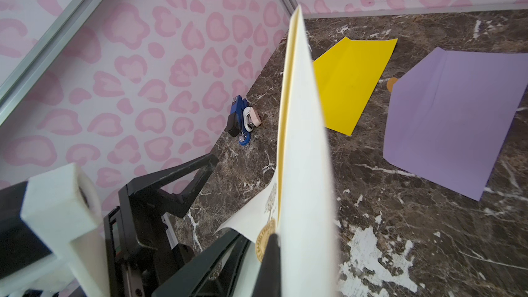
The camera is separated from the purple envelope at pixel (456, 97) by 33 centimetres.
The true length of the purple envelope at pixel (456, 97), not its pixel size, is 22 centimetres.
